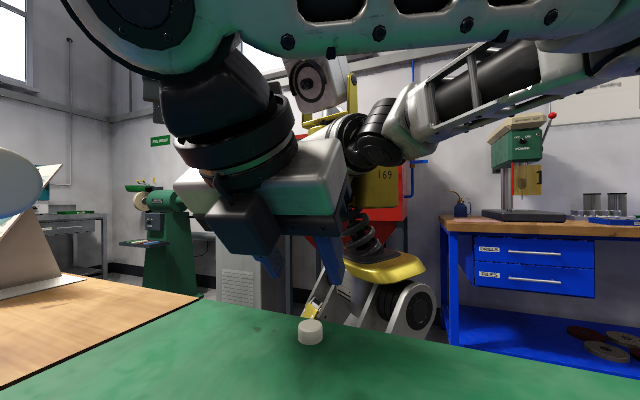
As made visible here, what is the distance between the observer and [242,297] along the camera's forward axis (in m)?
1.90

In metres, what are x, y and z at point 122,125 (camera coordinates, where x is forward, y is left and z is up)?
(3.390, 2.713, 1.024)

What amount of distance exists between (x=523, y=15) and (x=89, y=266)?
450.9 centimetres

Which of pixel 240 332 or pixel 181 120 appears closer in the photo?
pixel 181 120

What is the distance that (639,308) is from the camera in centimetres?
150.4

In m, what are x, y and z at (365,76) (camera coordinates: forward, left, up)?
(2.132, -0.393, 1.067)

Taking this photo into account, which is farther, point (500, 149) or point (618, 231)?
point (500, 149)

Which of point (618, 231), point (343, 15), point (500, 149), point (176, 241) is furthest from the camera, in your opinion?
point (176, 241)

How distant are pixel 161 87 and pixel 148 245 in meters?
2.39

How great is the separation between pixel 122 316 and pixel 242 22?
0.48 m

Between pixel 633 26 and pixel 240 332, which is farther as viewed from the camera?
pixel 240 332

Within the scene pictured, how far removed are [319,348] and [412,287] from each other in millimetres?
301

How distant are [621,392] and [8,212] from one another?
466 millimetres

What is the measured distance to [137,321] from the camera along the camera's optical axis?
373mm

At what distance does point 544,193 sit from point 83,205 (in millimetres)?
4815

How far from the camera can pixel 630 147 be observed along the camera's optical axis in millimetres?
1518

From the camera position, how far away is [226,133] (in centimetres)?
12.1

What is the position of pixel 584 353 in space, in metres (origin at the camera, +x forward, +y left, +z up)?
(1.241, -1.330, -0.772)

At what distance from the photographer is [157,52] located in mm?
95

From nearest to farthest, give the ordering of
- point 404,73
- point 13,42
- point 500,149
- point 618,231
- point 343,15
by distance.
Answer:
point 343,15
point 618,231
point 500,149
point 404,73
point 13,42

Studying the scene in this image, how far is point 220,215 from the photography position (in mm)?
139

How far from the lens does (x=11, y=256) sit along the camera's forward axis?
0.52 metres

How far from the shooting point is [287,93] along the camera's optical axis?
2.42 meters
